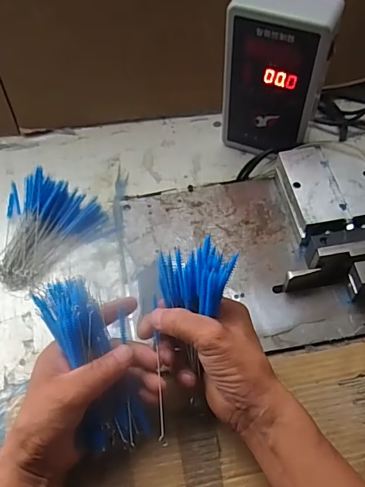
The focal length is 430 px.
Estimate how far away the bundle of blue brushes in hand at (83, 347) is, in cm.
37.5
